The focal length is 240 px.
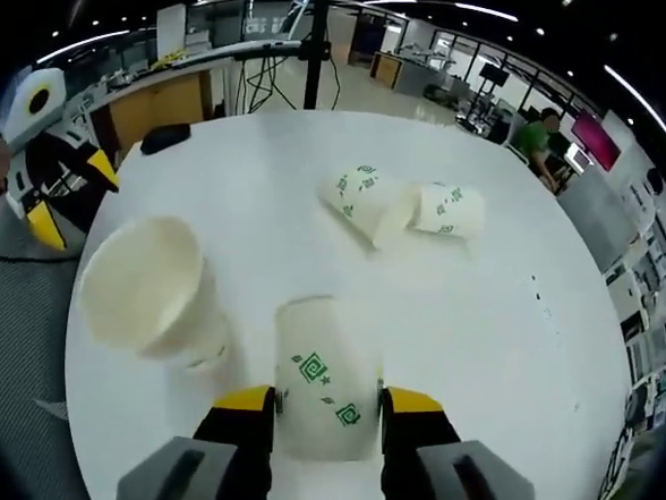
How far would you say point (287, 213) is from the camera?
0.250 metres

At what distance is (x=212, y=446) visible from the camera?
46 mm

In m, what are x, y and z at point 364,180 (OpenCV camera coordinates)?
(0.029, -0.065, 0.214)

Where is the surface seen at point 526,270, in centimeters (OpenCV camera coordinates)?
(30.0, 2.3, 27.7)

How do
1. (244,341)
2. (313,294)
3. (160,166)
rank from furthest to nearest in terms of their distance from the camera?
(160,166)
(313,294)
(244,341)

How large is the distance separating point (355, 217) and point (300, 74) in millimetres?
4408

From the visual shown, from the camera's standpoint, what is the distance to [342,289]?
0.676ft

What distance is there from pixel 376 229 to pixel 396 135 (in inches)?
12.75

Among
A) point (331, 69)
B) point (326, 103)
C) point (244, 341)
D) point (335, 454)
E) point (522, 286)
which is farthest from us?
point (331, 69)

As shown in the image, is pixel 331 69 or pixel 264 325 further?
pixel 331 69

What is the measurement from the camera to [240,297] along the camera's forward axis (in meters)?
0.185

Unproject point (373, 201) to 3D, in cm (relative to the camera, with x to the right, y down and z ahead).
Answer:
(3.6, -4.4, 20.8)

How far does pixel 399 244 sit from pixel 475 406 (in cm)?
18.7

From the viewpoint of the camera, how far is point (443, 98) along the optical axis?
353.5cm

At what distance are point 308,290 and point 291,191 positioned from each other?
132 mm

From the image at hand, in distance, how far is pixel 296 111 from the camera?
0.439 metres

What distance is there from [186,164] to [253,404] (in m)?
0.336

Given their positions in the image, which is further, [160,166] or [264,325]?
[160,166]

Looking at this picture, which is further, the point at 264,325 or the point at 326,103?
the point at 326,103

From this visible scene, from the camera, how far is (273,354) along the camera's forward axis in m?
0.162

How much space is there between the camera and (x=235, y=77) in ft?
3.932

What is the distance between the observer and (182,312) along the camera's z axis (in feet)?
0.240

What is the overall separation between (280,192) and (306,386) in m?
0.230
